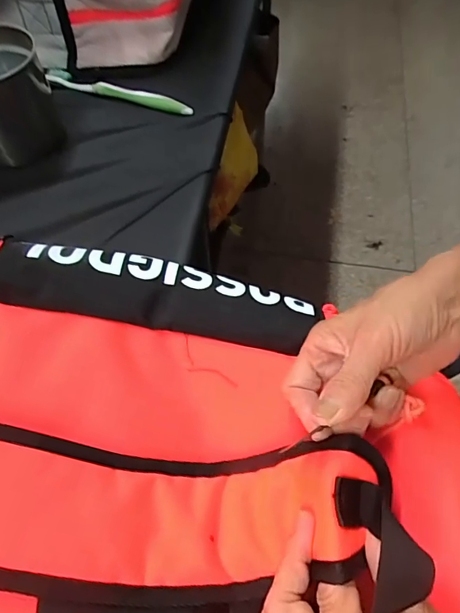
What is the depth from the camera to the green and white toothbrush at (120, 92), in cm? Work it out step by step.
Edge pixels: (45, 74), (194, 111)
True span parallel to the image plane ~ 17.6 cm
Span in pixels = sqrt((194 - 45)**2 + (111 - 74)**2) = 154 px
Focal length ~ 440 px
Distance from the camera = focal length * true span / span in pixels = 440 * 17.6 / 154 = 50.3 cm
